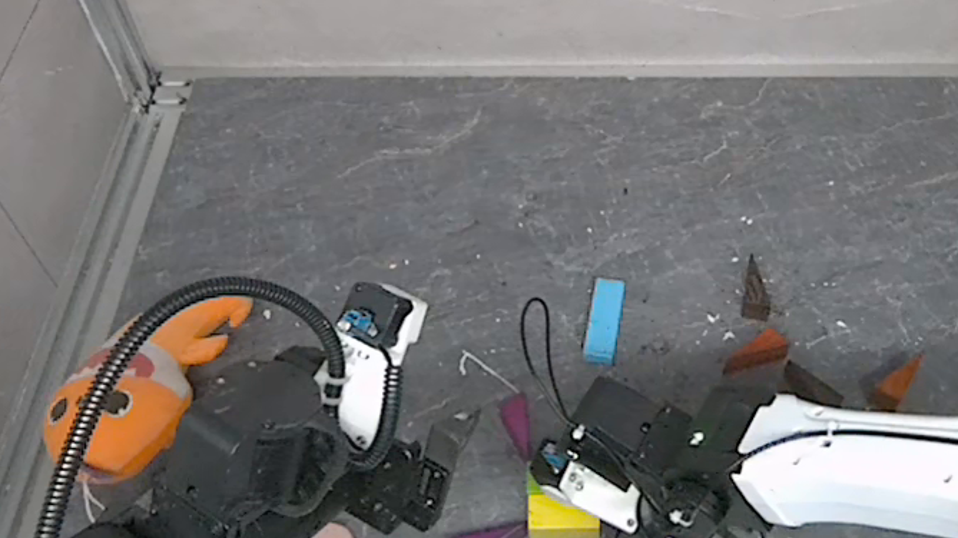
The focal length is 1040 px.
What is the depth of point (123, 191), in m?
1.168
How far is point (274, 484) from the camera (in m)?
0.523
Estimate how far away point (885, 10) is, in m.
1.199
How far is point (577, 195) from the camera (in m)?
1.120
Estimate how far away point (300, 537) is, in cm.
56.7
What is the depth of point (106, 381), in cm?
48.3
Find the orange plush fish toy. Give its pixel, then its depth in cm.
(155, 389), 88.4 cm
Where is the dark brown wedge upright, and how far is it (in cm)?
(756, 304), 100.4 cm
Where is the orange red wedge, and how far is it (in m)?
(771, 346), 0.982 m
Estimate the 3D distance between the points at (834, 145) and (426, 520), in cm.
68.8
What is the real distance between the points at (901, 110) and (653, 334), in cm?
41.7
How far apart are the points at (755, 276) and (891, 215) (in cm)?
18.3
